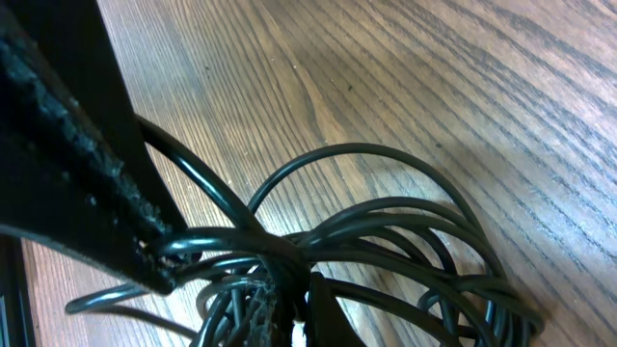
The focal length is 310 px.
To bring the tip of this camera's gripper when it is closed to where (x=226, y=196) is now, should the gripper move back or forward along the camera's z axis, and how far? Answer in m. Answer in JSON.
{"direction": "back", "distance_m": 0.022}

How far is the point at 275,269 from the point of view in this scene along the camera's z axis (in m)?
0.077

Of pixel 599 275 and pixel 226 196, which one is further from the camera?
pixel 599 275

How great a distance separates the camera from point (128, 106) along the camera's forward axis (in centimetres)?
6.1

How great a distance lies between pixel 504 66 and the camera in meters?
0.145

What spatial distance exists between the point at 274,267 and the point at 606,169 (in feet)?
0.453

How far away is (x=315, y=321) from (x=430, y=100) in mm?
131

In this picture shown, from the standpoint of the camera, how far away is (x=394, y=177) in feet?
0.532

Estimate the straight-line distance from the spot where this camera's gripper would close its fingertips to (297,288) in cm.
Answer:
1.4

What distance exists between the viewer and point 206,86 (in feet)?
0.777

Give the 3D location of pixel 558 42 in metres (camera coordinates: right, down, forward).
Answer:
(0.111, -0.057, 0.136)

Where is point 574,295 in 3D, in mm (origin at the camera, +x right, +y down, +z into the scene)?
(107, 49, 123)

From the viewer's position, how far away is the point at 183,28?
0.259m

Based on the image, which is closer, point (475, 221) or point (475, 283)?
point (475, 283)

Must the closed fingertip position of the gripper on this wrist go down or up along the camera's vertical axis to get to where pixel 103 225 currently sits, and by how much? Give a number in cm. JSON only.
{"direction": "up", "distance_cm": 2.5}

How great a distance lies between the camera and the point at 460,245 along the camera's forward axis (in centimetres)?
14.4

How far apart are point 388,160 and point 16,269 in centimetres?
40.3

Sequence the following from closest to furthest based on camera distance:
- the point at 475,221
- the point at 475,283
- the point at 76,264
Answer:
the point at 475,283, the point at 475,221, the point at 76,264

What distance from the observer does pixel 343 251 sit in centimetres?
12.2

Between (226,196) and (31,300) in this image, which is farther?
(31,300)

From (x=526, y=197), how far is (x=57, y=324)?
390mm

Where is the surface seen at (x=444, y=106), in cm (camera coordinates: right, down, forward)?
(6.9, -3.3, 15.5)

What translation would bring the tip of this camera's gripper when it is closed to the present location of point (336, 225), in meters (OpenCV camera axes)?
(0.013, -0.013, 0.035)

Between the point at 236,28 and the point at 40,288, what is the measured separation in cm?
32.4

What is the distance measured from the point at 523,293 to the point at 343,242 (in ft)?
0.262

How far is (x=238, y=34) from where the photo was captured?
0.228 m

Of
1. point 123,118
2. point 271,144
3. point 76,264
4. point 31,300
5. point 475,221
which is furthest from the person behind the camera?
point 31,300
